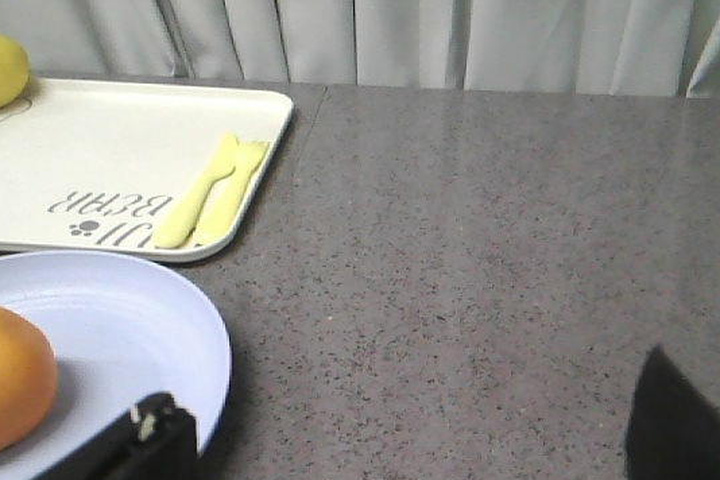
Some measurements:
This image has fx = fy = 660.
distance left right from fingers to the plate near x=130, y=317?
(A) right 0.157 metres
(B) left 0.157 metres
B
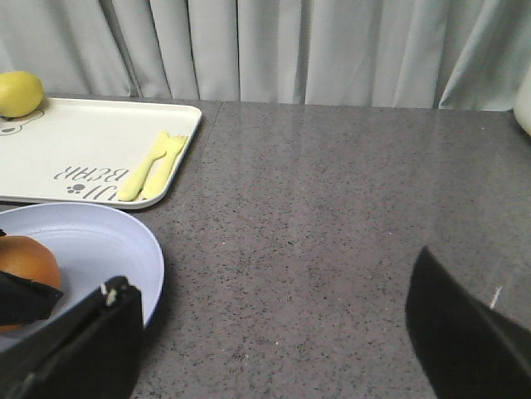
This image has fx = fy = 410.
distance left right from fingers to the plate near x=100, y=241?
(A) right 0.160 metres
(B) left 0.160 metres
B
